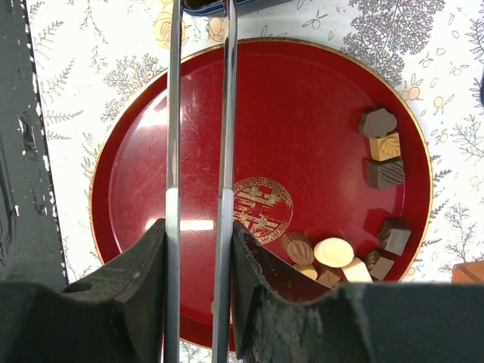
Would a small move of the gripper to the camera's left take it farther from the gold-brown emblem? yes
With a left-right mirroring error, which side of the gripper would the gold-brown emblem show up on in the camera image, left or right? left
